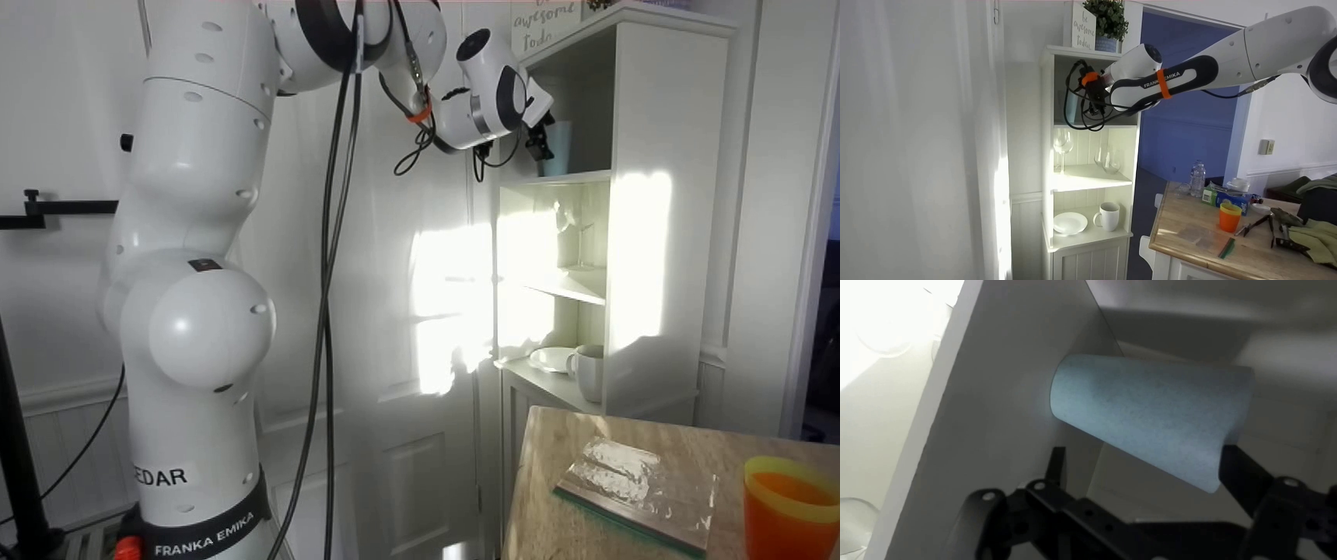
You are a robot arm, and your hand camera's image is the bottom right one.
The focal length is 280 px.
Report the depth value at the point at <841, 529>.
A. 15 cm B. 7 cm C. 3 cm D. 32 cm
D.
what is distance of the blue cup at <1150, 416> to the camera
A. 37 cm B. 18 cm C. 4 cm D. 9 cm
B.
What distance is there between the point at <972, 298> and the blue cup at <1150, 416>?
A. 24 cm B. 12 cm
B.
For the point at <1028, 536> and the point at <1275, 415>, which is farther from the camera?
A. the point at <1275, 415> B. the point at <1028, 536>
A.
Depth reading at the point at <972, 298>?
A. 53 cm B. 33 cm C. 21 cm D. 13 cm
D.
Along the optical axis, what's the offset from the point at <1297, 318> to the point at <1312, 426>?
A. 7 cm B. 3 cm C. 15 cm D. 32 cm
C.
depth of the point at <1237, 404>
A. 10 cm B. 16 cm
B.
